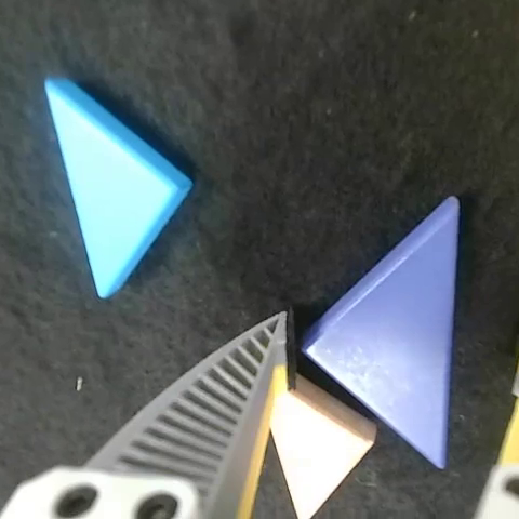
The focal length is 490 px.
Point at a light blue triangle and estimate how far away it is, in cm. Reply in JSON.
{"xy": [128, 189], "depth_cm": 10.0}
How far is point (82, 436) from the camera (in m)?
0.14
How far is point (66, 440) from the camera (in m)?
0.14
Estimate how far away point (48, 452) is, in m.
0.14
